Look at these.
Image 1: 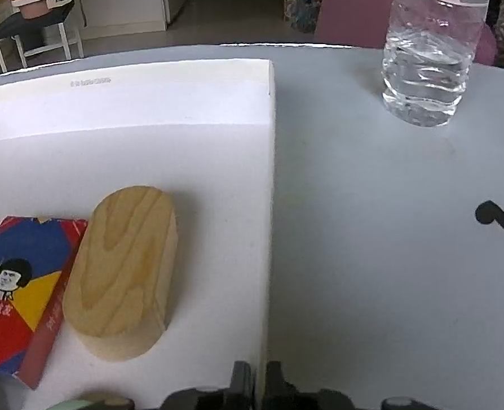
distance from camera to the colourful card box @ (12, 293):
18cm
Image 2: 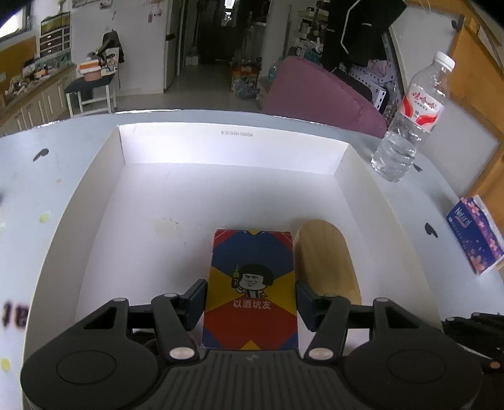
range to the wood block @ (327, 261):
17cm
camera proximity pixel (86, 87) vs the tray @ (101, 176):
The tray @ (101, 176)
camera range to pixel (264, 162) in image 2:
27cm
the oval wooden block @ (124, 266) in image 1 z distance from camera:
18cm
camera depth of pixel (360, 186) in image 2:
24cm
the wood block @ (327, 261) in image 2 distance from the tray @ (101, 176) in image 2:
21cm
